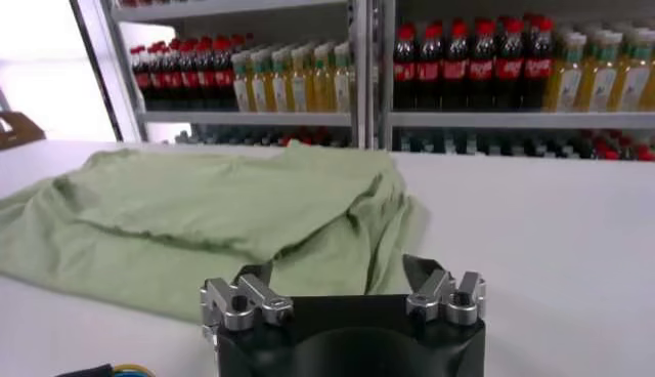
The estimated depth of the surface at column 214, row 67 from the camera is 1.158 m.
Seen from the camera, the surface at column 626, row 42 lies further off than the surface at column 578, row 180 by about 0.415 m.
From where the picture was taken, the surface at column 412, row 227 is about 0.347 m away.
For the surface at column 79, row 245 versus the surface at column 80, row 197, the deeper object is the surface at column 80, row 197.
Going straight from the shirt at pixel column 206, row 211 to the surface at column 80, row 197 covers 0.216 m.
